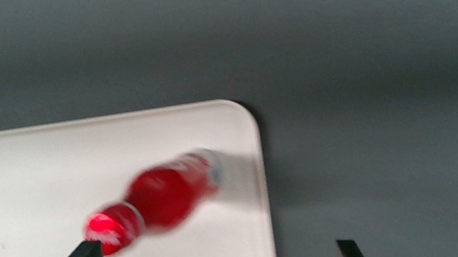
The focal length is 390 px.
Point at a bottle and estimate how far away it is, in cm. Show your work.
Position in the image: (165, 193)
Edges: (140, 173), (165, 230)
Span in pixels = √((165 - 140)² + (230 - 173)²) = 62 px
Actual span ≈ 4.4 cm
Depth = focal length · actual span / span in pixels = 390 · 4.4 / 62 = 27.7 cm
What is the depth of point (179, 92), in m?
0.40
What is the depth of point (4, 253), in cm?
43.7
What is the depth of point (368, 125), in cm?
37.5
